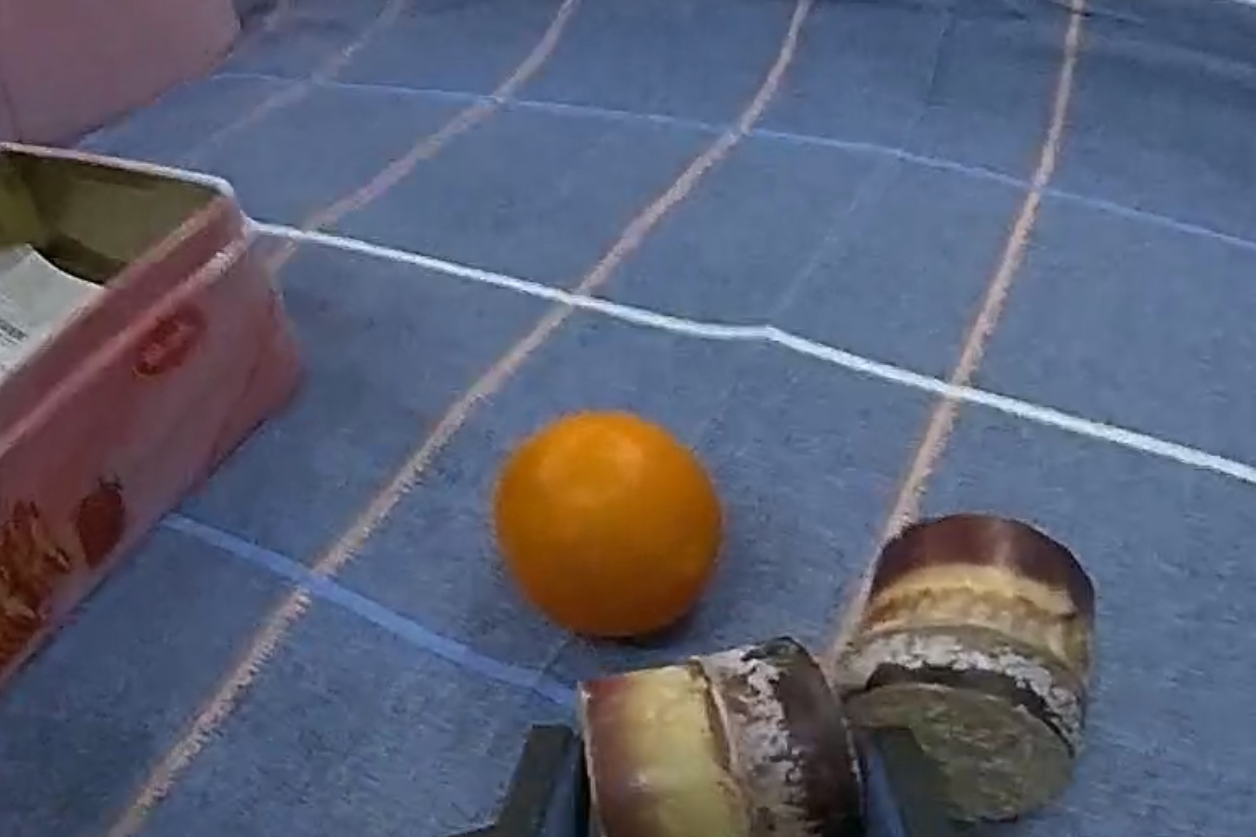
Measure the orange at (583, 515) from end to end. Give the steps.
True size ≈ 3.6 cm
Opposite edges: (498, 481), (711, 566)
Size in pixels = √((711 − 498)² + (566 − 481)²) = 229 px
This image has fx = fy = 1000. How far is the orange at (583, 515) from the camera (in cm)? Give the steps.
Depth = focal length × true size ÷ size in pixels = 1000 × 3.6 ÷ 229 = 15.7 cm
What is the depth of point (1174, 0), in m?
0.252
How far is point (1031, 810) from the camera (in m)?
0.134
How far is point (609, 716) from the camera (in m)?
0.114
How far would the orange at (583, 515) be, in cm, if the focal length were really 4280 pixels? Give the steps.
Depth = focal length × true size ÷ size in pixels = 4280 × 3.6 ÷ 229 = 67.3 cm
